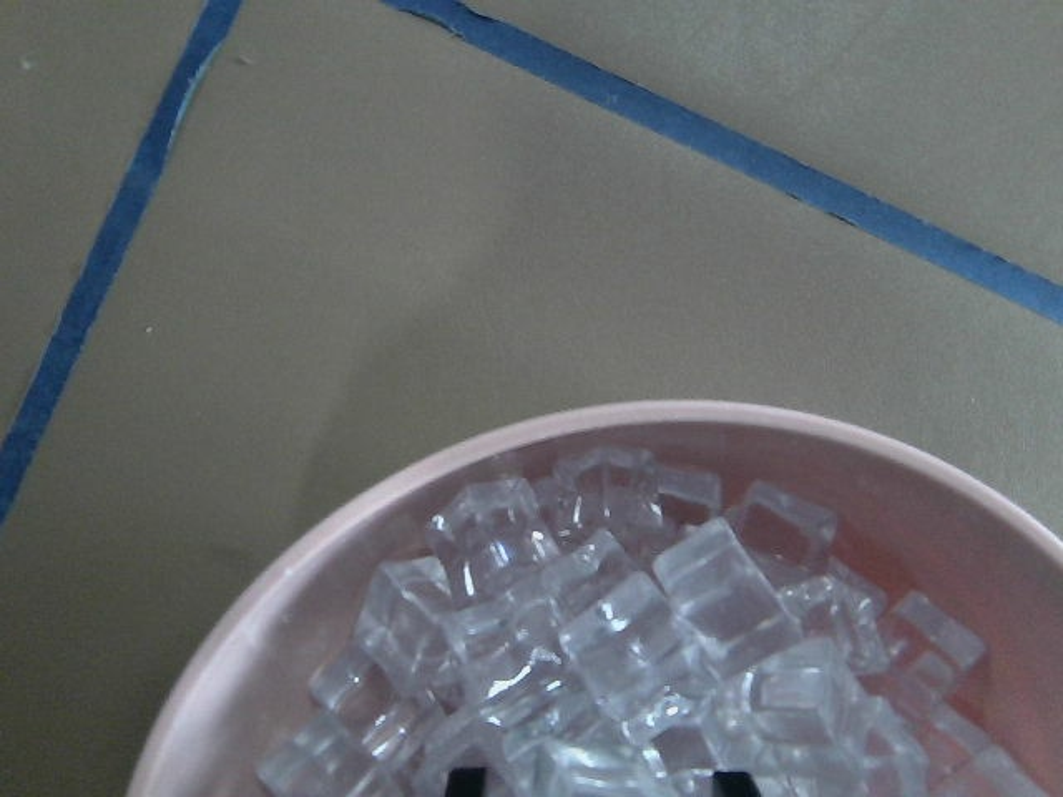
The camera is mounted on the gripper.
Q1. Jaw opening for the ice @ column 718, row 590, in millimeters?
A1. About 19 mm.

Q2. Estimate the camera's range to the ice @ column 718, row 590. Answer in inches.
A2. About 6.5 in.

